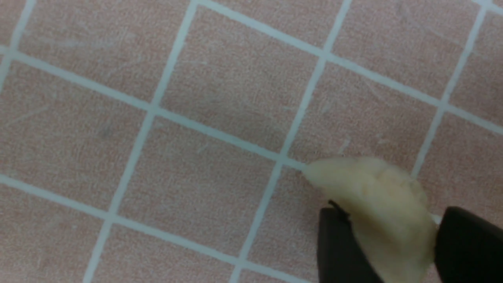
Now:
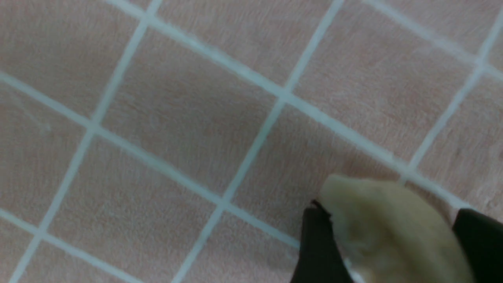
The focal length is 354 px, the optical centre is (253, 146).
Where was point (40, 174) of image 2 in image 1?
out of view
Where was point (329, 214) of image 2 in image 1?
on the gripper
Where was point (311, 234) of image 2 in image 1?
on the gripper
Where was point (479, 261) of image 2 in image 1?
on the gripper
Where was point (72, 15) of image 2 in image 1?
out of view
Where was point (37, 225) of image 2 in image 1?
out of view
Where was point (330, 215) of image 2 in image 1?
on the gripper
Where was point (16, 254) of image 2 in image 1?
out of view
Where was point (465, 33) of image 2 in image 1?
out of view
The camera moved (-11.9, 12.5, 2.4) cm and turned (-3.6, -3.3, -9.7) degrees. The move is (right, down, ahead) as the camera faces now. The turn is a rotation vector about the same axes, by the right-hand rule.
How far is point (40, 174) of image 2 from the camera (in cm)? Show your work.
Match in image 1: out of view, so can't triangulate
Depth by eye ≈ 12.3 cm
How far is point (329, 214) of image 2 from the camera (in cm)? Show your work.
Match in image 1: it moves with the camera, so can't triangulate
Depth by eye ≈ 11.4 cm
